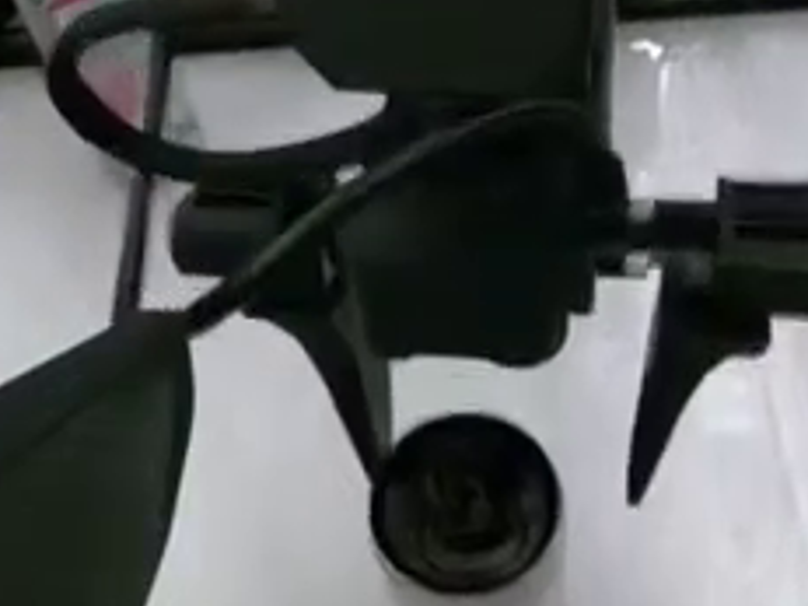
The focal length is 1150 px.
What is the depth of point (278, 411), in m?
0.522
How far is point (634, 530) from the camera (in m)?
0.475
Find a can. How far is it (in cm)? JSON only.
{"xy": [466, 502], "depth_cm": 32.6}
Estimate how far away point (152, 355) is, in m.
0.095
